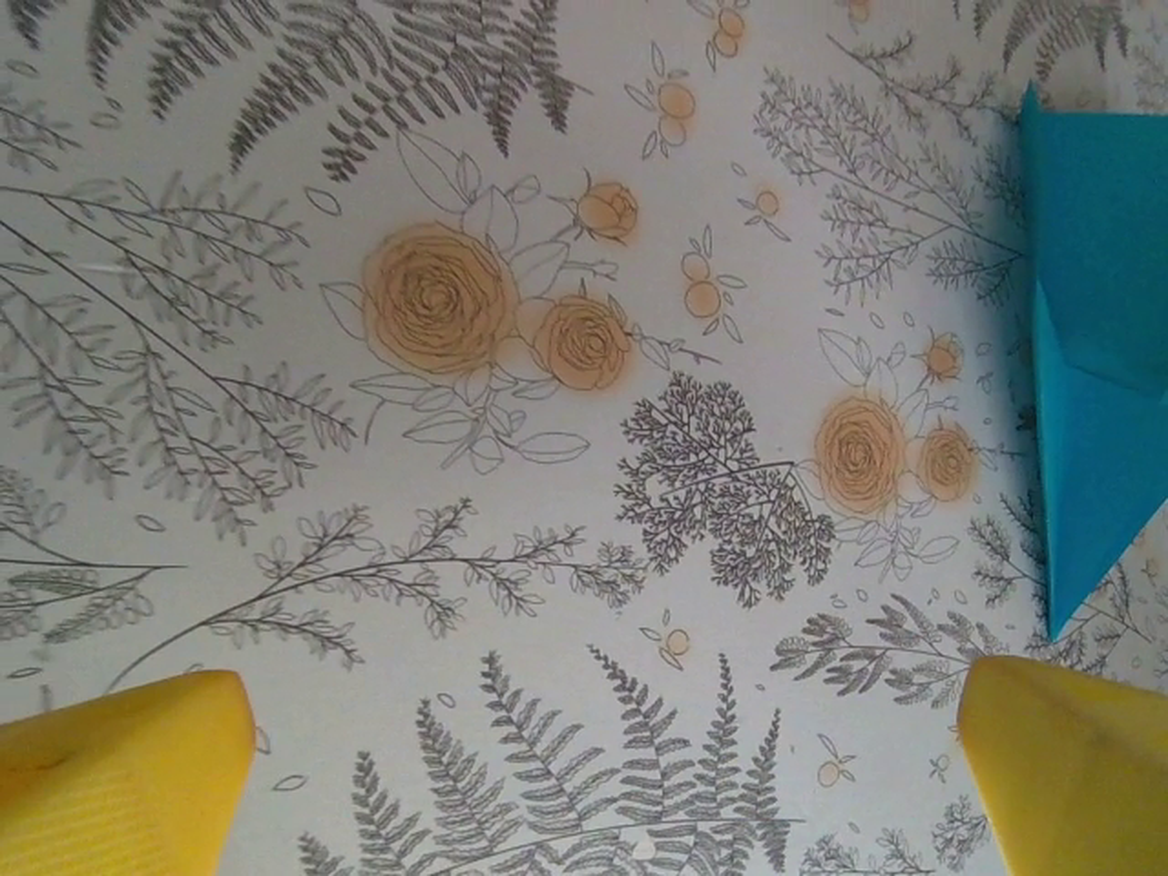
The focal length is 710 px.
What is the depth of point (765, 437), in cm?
22.4
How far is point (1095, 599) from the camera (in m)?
0.290
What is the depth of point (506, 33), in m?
0.196
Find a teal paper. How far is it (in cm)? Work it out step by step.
Pixel: (1097, 168)
Endpoints: (1095, 114), (1095, 586)
Size in the image = 586 - 114 = 472 px
True size ≈ 17.9 cm
Depth = focal length × true size / size in the image = 710 × 17.9 / 472 = 26.9 cm
